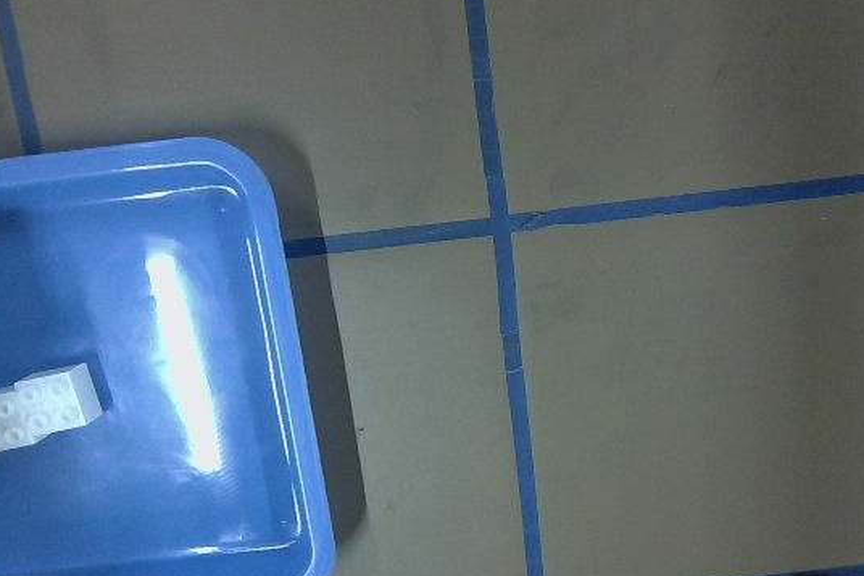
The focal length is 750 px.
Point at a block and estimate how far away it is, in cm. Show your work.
Pixel: (39, 409)
Opposite edges: (24, 379), (43, 437)
Size in pixels = sqrt((43 - 24)^2 + (437 - 379)^2) = 61 px
Actual size: about 3.4 cm
Distance = focal length * actual size / size in pixels = 750 * 3.4 / 61 = 41.8 cm
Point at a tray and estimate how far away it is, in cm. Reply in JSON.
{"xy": [223, 470], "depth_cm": 44.3}
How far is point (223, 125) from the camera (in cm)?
39.9
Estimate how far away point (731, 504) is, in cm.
45.7
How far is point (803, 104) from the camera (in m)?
0.402
